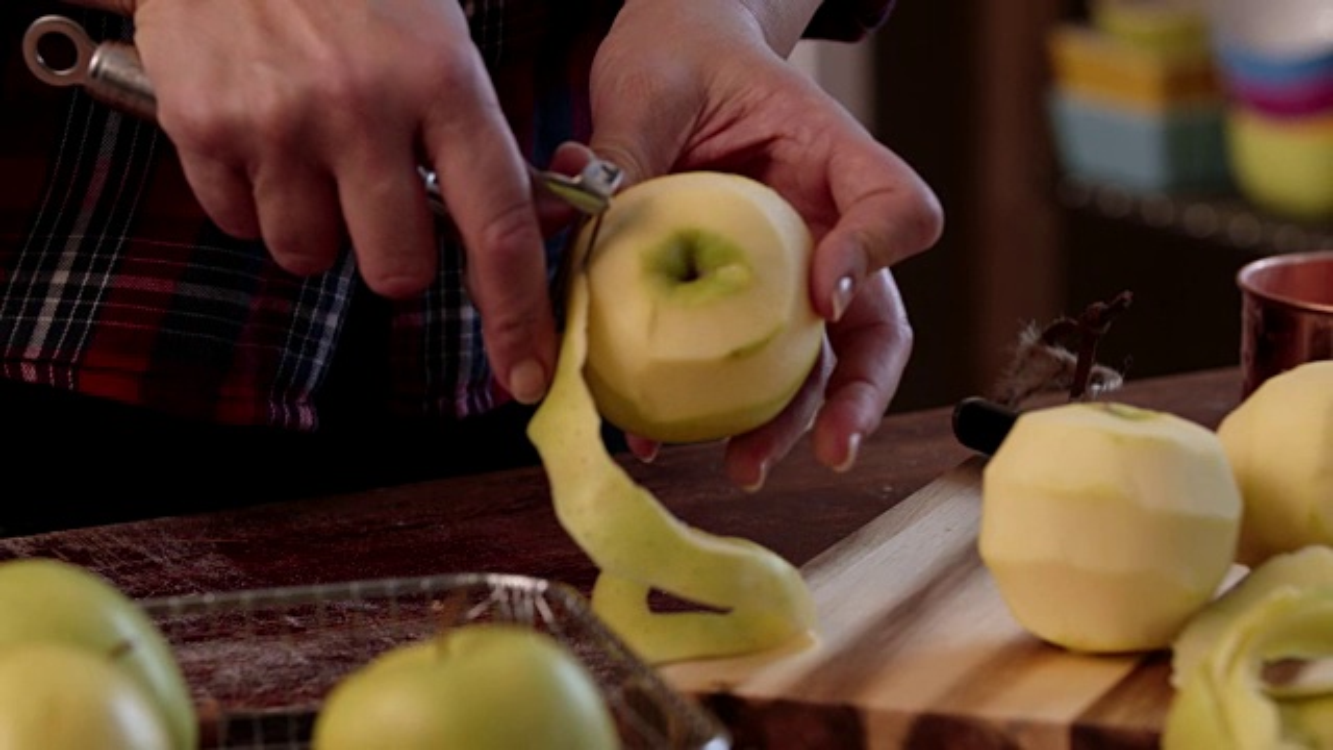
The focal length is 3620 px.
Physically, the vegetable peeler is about 17.0 centimeters in length.
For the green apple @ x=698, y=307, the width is 7.4 centimeters.
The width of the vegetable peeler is 2.2 centimeters.
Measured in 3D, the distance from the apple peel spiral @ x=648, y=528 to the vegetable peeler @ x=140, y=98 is 19.3 centimeters.
